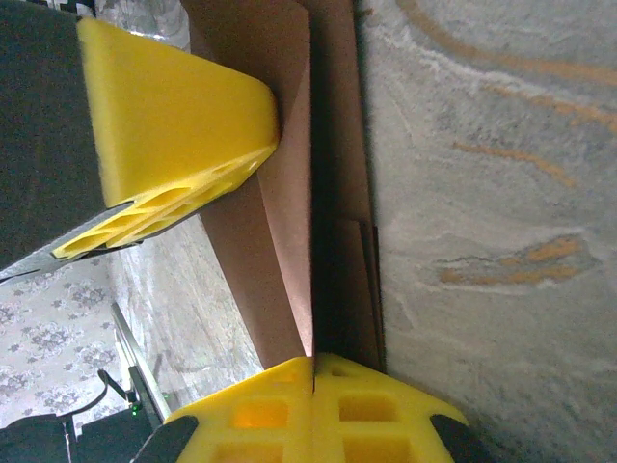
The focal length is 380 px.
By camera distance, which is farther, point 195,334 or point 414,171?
point 195,334

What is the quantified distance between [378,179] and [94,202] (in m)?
0.06

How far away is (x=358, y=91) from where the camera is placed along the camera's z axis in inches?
2.93

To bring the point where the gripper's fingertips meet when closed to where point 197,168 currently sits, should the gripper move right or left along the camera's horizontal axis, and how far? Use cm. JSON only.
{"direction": "left", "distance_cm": 2.4}

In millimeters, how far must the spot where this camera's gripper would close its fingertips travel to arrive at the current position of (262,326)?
37

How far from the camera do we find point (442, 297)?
6.7 cm

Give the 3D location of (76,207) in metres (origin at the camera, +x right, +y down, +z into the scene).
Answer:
(-0.045, -0.005, 0.073)

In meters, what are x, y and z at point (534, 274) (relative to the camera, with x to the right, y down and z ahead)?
(0.032, 0.006, 0.053)

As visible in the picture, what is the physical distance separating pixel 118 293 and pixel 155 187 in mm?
521

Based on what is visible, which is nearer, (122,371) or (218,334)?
(218,334)

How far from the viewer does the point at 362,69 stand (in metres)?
0.07

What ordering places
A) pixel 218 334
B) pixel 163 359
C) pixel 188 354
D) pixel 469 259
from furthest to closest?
pixel 163 359
pixel 188 354
pixel 218 334
pixel 469 259

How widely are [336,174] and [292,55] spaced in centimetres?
2.8

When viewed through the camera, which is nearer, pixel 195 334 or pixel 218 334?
pixel 218 334

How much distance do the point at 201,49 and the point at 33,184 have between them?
0.07 meters

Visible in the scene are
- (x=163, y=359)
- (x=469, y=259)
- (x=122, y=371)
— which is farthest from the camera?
(x=122, y=371)

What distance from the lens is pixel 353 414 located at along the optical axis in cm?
7.2

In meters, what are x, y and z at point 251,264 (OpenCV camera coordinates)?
(-0.020, 0.011, 0.126)

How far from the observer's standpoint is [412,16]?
6.3 centimetres

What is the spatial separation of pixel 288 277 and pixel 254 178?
0.104ft

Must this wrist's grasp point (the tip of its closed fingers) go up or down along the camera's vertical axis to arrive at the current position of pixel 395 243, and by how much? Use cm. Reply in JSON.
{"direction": "up", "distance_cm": 3.3}

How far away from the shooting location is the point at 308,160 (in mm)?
83

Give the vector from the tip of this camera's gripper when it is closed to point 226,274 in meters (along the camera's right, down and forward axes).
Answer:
(-0.034, -0.019, 0.053)

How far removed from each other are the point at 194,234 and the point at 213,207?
0.05 meters

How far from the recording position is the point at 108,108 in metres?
0.07

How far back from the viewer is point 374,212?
7.8cm

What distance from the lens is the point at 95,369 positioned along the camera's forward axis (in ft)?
2.19
